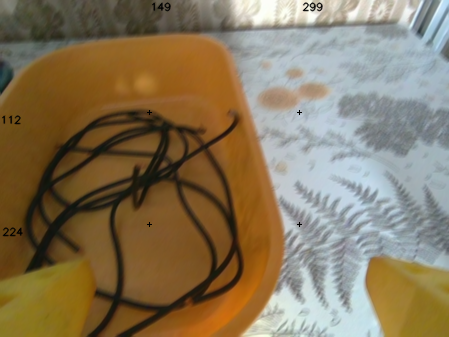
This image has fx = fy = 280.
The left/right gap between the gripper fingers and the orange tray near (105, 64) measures 0.11m left.
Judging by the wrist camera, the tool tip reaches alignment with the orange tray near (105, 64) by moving up.
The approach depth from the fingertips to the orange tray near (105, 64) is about 0.20m.
